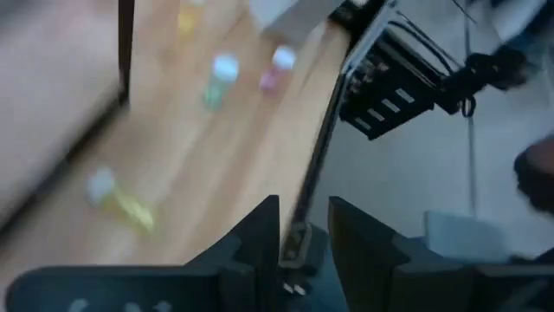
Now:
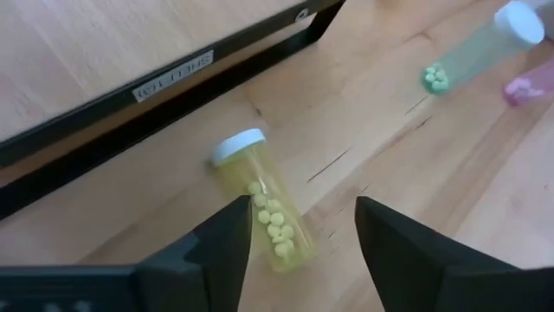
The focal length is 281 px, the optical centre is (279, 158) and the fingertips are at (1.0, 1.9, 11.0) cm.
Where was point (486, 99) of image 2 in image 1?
[249, 94]
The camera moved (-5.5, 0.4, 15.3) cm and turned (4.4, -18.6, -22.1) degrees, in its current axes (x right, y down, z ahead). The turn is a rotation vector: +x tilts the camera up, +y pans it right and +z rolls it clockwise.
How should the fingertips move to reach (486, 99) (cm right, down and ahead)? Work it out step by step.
Same point in image 1: (249, 94)
Lens distortion: small
Without the rotation = (249, 94) rotated by (-4.4, 18.6, 22.1) degrees = (362, 125)
Parallax in x = 362 - 486 = -124 px
Pixels from centre = 362 - 279 = 83 px
Depth = (focal length * move right - pixels from centre * move ahead) / parallax = (281 * (-5.5) - 83 * 15.3) / (-124) = (-1545.5 - 1269.9) / (-124) = -2815.4 / (-124) = 22.7 cm
Right of the camera: about 17.0 cm
Down from the camera: about -4.9 cm
From the fingertips = (right, down, depth) - fingertips = (17.0, -4.9, 22.7) - (1.0, 1.9, 11.0) = (16.0, -6.8, 11.7) cm
Would closing now pinch that exact spot? no
